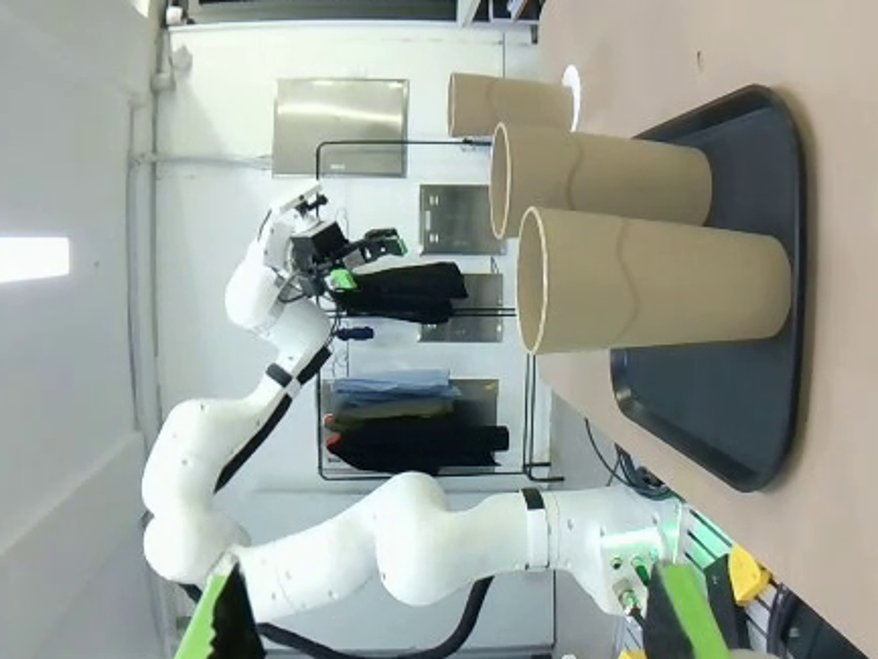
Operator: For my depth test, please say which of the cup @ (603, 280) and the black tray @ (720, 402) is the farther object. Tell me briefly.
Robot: Farther: the black tray
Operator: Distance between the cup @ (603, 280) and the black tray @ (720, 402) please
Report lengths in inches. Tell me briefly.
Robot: Just about 7.1 inches.
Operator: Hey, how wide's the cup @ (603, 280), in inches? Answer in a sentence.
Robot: I'd say 2.8 inches.
